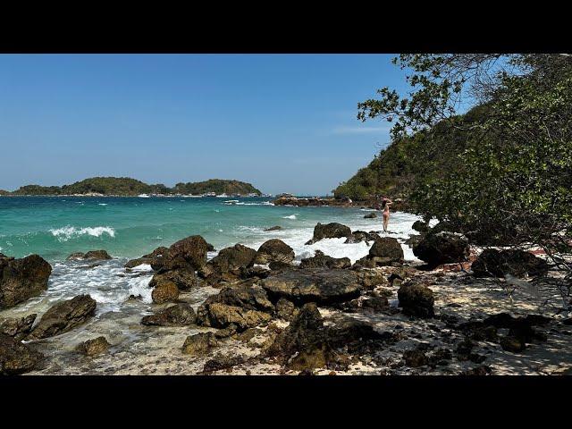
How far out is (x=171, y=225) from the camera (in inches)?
1373

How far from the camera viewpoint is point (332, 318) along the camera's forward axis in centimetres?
926

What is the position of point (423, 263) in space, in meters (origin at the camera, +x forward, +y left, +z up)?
(15.95, -6.07, -2.16)

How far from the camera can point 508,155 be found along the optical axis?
185 inches

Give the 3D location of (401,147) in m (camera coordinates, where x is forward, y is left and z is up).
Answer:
(6.76, -2.17, 1.25)

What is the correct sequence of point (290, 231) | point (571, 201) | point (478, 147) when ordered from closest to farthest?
1. point (571, 201)
2. point (478, 147)
3. point (290, 231)

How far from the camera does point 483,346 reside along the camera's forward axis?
6.96 meters

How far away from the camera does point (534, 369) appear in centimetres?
584

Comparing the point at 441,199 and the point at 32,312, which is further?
the point at 32,312

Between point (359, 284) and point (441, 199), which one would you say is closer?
point (441, 199)

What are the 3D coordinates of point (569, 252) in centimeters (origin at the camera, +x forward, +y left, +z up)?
(428, -337, -45)

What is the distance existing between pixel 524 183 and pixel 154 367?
7.10 meters

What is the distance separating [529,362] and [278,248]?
12578 millimetres

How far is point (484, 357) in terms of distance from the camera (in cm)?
643

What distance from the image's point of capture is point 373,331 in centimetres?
790

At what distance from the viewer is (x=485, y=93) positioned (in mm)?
7492

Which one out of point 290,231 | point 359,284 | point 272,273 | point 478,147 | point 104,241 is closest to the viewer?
point 478,147

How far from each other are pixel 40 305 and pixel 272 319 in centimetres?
763

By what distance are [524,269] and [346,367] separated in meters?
3.52

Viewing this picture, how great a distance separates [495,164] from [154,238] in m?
25.8

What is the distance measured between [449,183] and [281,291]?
19.1ft

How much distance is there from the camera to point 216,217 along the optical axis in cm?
4359

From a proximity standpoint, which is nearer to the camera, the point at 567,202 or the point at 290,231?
the point at 567,202
